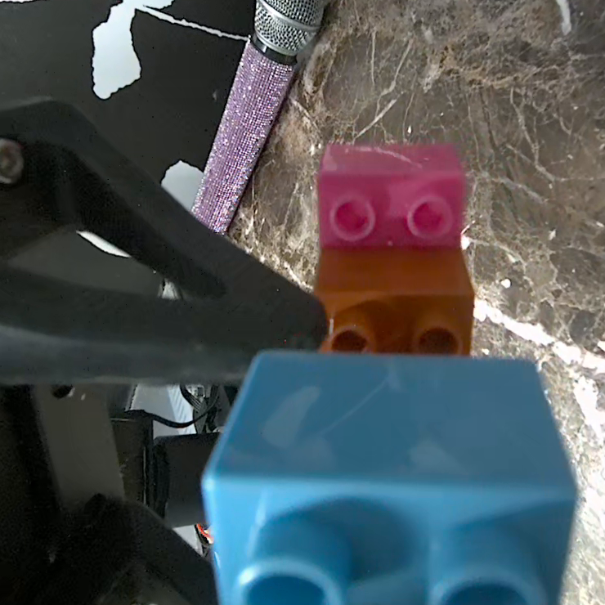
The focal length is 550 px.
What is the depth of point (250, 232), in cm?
48.5
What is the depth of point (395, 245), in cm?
11.7
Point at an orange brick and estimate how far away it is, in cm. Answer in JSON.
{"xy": [393, 296], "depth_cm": 10.5}
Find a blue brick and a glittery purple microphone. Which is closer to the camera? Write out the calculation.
Blue brick: at (387, 483), depth ≈ 4.7 cm
Glittery purple microphone: at (289, 10), depth ≈ 40.0 cm
Compare the depths: 4.7 < 40.0
Answer: blue brick
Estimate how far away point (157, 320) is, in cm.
7.6
